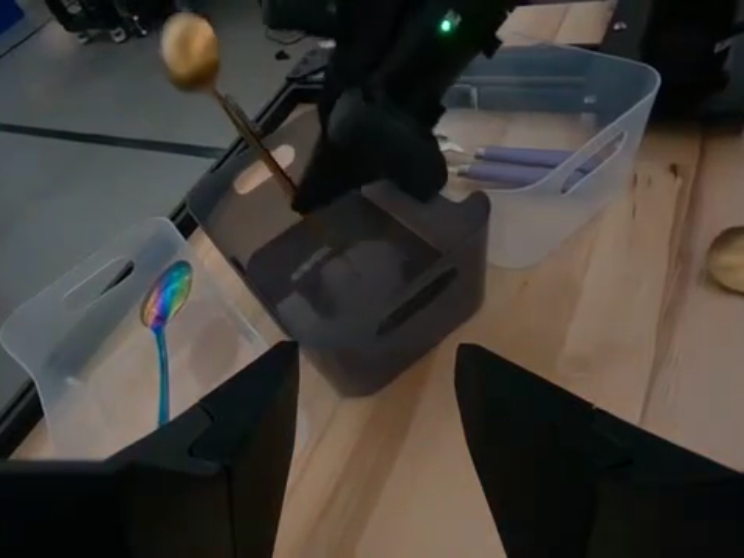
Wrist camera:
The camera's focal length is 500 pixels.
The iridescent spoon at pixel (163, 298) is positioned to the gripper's left.
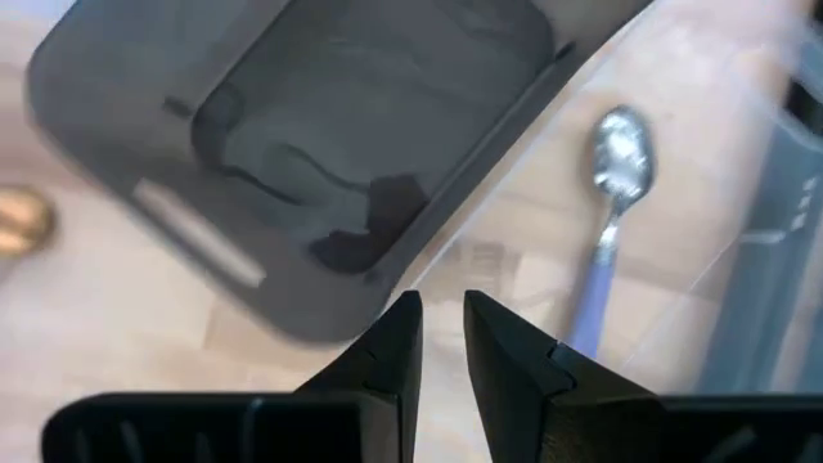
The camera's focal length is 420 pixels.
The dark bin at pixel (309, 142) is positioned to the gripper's left.
